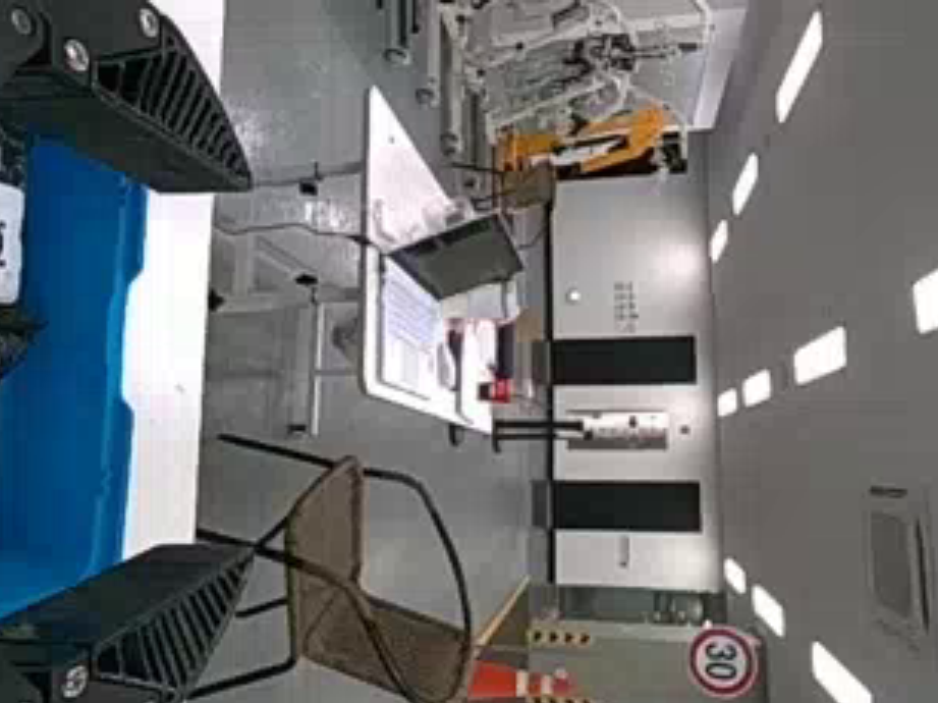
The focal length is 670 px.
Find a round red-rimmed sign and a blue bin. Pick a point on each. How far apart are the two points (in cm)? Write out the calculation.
Round red-rimmed sign: pixel (725, 649), depth ≈ 446.4 cm
Blue bin: pixel (62, 417), depth ≈ 39.9 cm
Offset across the image ≈ 265.6 cm
Depth offset = 446.4 − 39.9 = 406.5 cm
Distance = √(offset across the image² + depth offset²) = √(265.6² + 406.5²) = 485.6 cm
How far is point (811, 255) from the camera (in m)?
5.368
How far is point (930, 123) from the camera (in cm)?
340.5
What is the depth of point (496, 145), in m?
6.261
